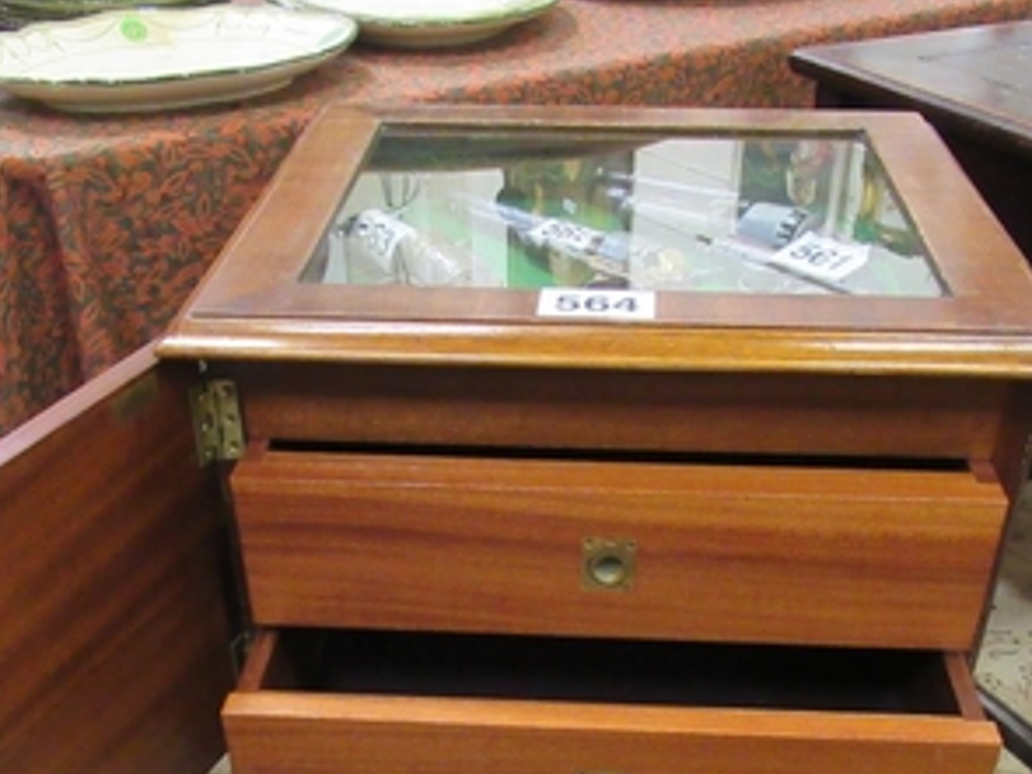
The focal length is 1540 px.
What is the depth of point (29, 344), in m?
0.919
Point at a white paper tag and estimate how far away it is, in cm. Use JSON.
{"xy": [599, 306], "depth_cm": 72.9}
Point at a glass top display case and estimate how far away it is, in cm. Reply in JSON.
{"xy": [624, 246], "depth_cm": 82.3}
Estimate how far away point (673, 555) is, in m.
0.750
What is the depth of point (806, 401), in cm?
73.3
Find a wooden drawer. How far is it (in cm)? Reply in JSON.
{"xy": [610, 751], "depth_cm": 75.2}
